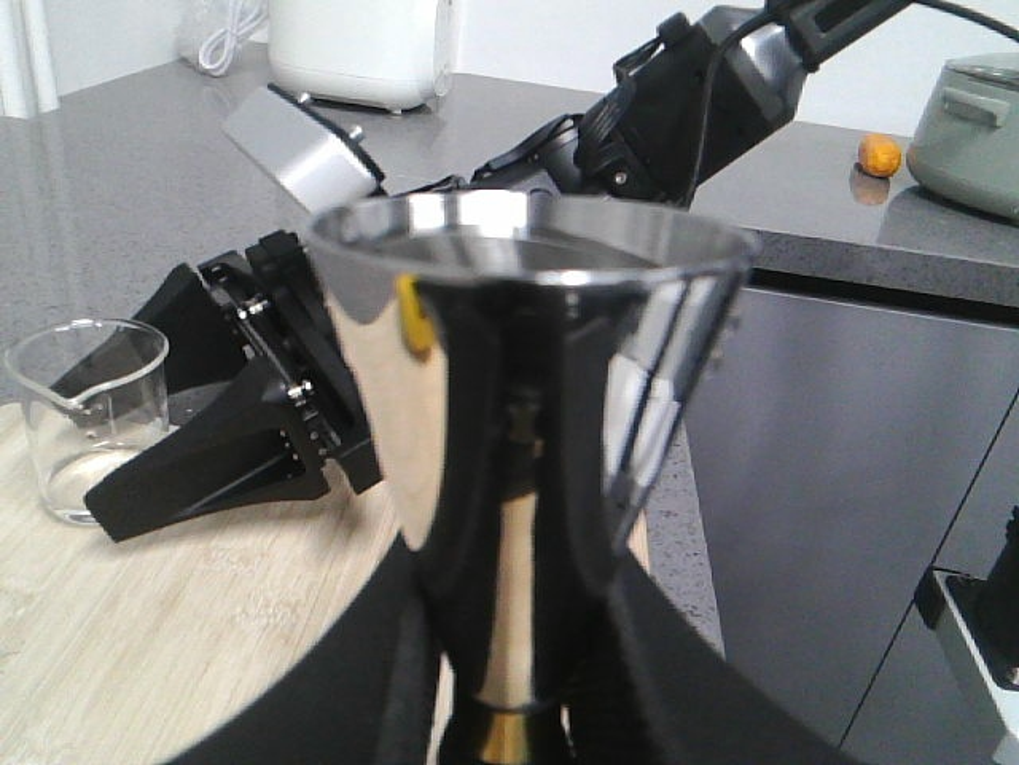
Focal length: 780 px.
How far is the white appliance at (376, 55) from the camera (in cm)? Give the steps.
Actual size ≈ 21.4 cm
Edges: (269, 55), (451, 55)
Size in pixels = 451 − 269 = 182 px
Depth = focal length × actual size ÷ size in pixels = 780 × 21.4 ÷ 182 = 91.7 cm
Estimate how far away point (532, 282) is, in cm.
6.1
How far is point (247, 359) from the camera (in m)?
0.341
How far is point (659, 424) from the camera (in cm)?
7.6
